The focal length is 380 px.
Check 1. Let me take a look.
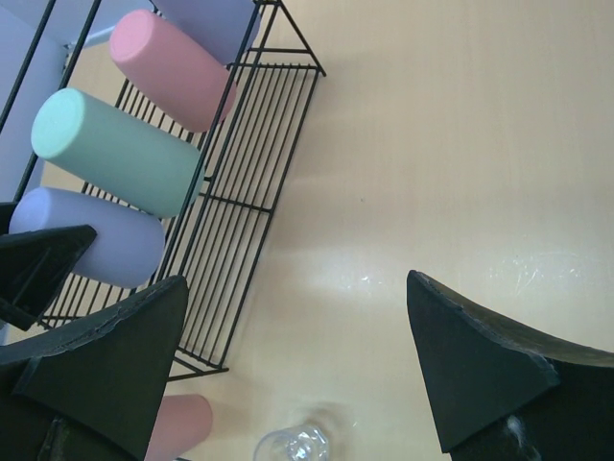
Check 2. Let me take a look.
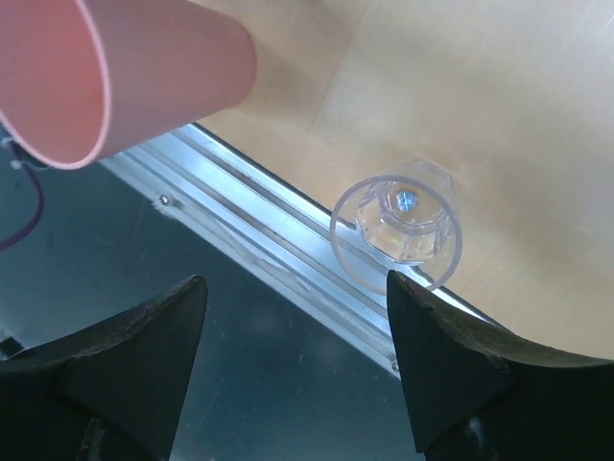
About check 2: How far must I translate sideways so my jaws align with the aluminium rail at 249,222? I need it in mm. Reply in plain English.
41 mm to the left, roughly.

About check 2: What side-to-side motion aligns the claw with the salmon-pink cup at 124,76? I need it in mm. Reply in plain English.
Estimate: 65 mm to the left.

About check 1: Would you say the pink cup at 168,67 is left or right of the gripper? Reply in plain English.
Should be left.

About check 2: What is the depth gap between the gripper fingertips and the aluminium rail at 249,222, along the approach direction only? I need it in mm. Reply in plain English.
118 mm forward.

